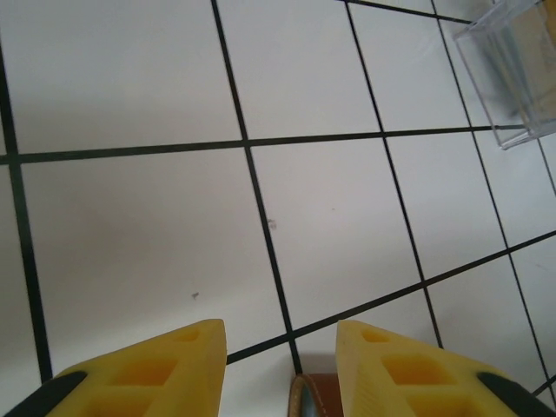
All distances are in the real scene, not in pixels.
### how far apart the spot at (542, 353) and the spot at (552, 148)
Roughly 195 mm in a straight line.

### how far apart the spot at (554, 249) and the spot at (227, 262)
Roughly 297 mm in a straight line.

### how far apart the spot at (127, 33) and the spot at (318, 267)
Roughly 150 mm in a straight line.

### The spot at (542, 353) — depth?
It's roughly 258 mm from the lens.

